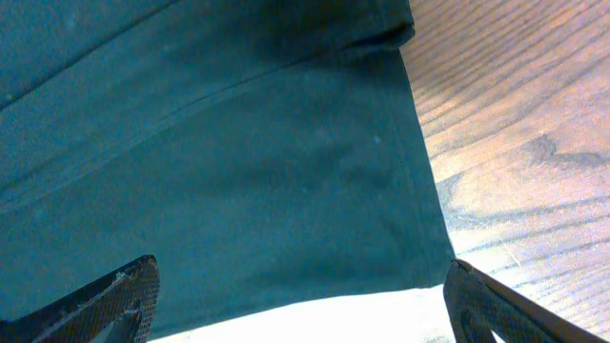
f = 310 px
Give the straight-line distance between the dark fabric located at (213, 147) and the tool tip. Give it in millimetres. 149
